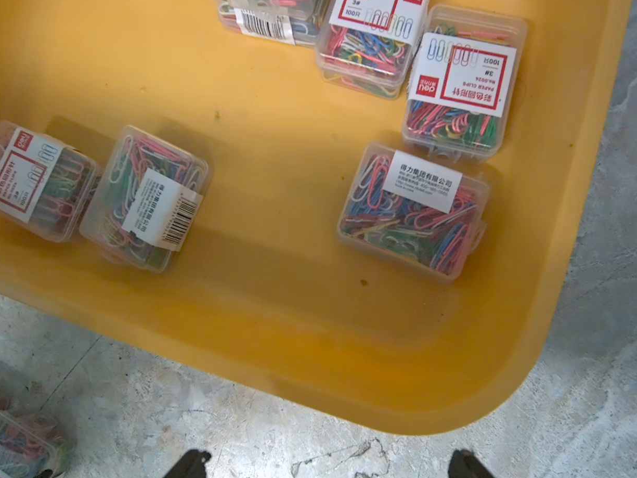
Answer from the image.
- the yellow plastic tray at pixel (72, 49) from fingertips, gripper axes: Left 17 cm, then up 11 cm, then forward 21 cm
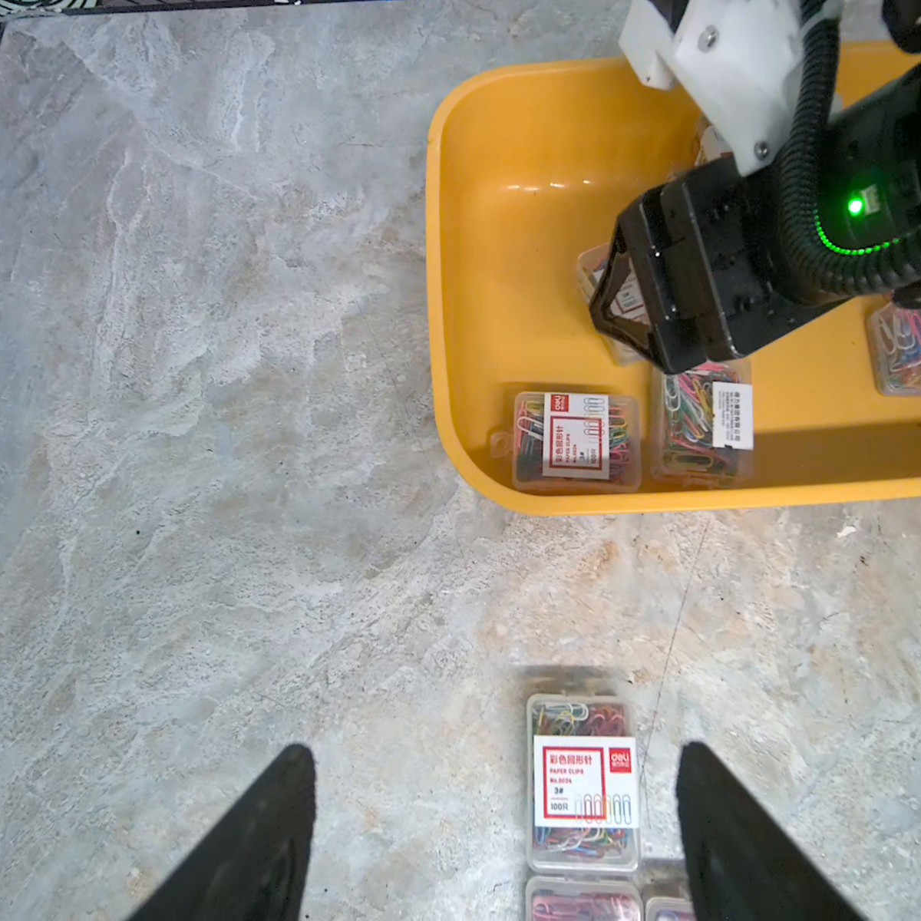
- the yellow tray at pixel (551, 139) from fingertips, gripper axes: Right 4 cm, then up 12 cm, then forward 32 cm
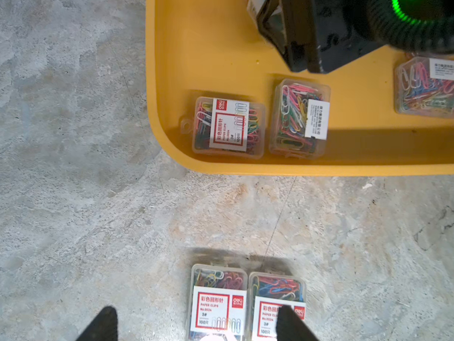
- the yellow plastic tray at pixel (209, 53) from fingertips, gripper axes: Right 1 cm, then up 7 cm, then forward 24 cm
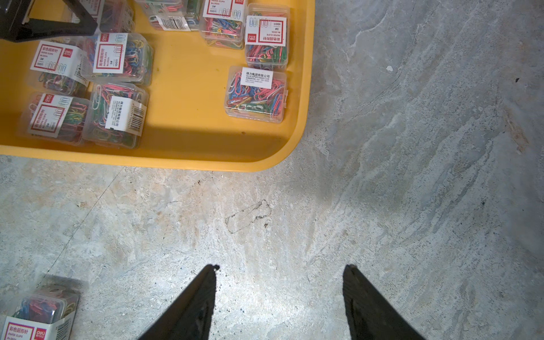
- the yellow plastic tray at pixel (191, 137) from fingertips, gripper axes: Left 11 cm, then up 1 cm, then forward 17 cm
